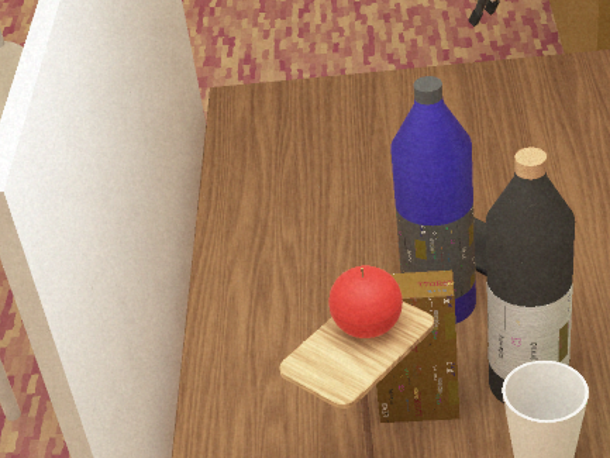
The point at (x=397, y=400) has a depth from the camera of 1.36 m.
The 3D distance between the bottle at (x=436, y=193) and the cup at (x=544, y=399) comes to 0.25 m.
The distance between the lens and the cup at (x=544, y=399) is 1.31 m.
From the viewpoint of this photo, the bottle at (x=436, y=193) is 1.37 m away.
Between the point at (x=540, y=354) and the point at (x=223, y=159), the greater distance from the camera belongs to the point at (x=223, y=159).
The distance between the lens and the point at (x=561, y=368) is 1.28 m.
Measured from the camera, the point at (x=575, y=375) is 1.27 m away.
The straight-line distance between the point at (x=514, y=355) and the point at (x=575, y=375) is 0.08 m.
